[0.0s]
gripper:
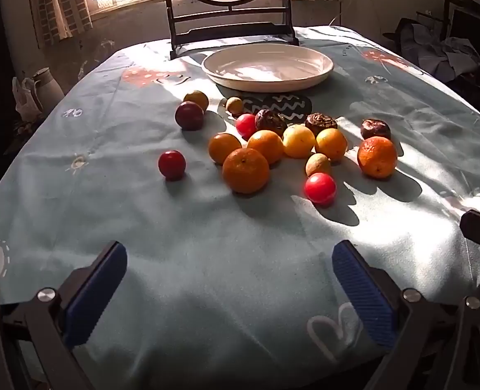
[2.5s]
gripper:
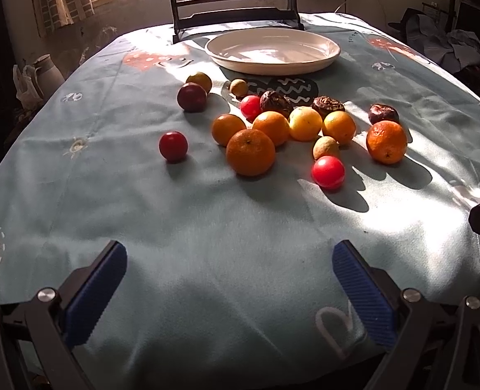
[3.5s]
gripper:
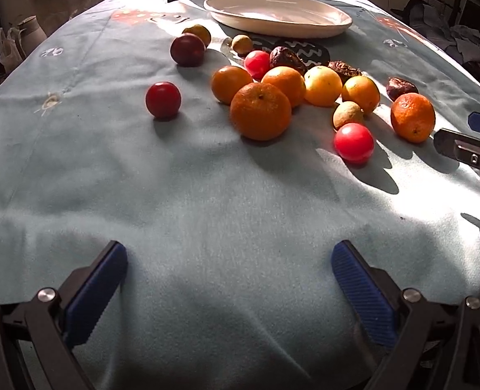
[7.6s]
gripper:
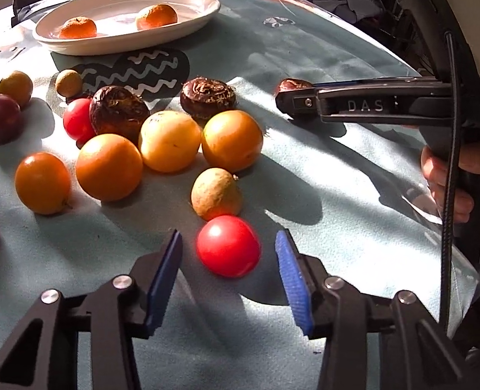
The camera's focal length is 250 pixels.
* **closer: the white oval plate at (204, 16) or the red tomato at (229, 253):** the red tomato
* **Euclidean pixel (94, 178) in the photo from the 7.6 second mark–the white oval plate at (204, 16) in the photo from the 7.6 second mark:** 8.5 inches
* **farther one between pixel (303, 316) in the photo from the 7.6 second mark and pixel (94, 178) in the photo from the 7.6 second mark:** pixel (94, 178) in the photo from the 7.6 second mark
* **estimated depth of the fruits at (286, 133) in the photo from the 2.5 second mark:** 9.8 inches
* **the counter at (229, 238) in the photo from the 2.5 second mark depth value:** 7.5 inches
